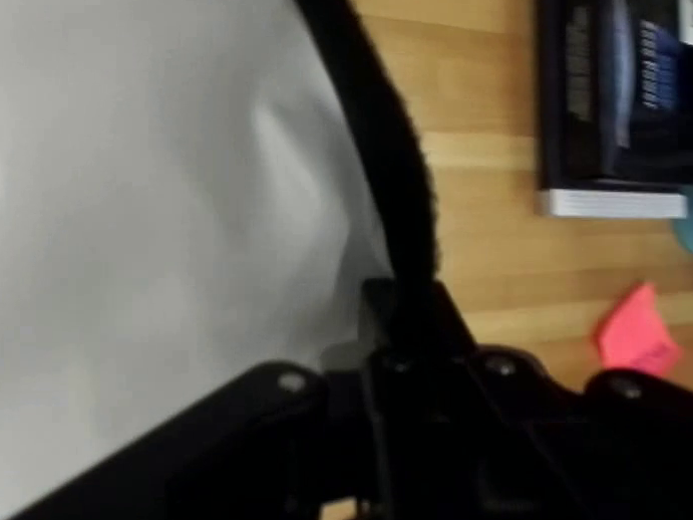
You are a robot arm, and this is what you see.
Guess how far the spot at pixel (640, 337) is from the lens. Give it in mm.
Approximately 628 mm.
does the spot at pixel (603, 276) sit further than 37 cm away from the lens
Yes.
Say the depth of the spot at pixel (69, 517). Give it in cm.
Approximately 8.6 cm.
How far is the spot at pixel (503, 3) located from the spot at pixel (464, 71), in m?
Approximately 0.069 m.
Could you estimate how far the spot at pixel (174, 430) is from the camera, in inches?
Approximately 4.1 in.
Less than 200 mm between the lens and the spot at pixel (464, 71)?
No.
